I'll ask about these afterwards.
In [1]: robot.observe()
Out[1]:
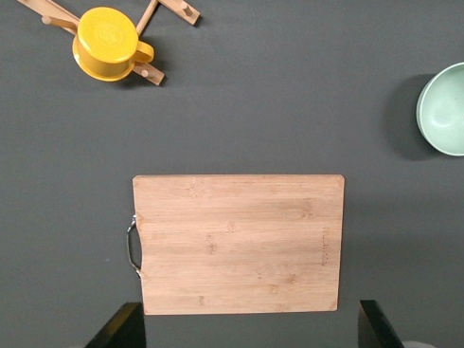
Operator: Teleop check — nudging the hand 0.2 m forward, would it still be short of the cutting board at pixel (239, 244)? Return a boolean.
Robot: True
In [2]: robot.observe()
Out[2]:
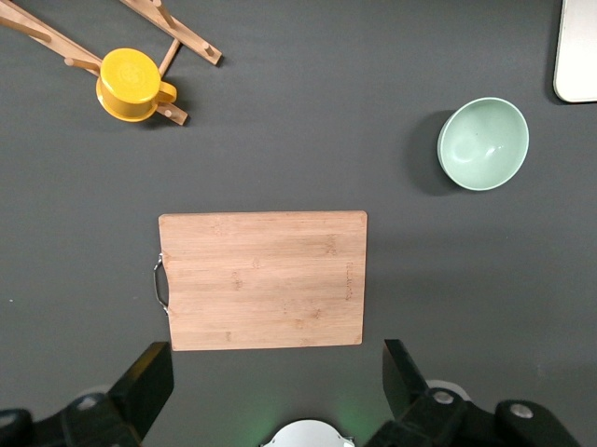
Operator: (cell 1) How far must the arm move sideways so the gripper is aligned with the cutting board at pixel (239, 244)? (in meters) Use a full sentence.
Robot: Measured left/right from the fingertips, the cutting board at pixel (239, 244) sits 0.050 m left.
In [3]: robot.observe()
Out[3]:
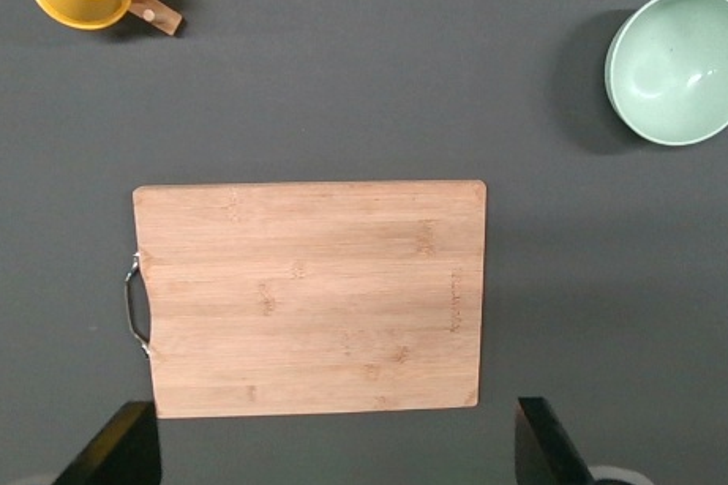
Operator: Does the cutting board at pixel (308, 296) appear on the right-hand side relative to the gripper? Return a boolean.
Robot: False
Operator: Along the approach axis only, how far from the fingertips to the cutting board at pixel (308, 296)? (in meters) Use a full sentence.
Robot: Along where the gripper points, the separation between its tips and the cutting board at pixel (308, 296) is 0.435 m.
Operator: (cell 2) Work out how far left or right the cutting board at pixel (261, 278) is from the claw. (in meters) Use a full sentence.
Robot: The sideways correction needed to align the end effector with the cutting board at pixel (261, 278) is 0.057 m left.
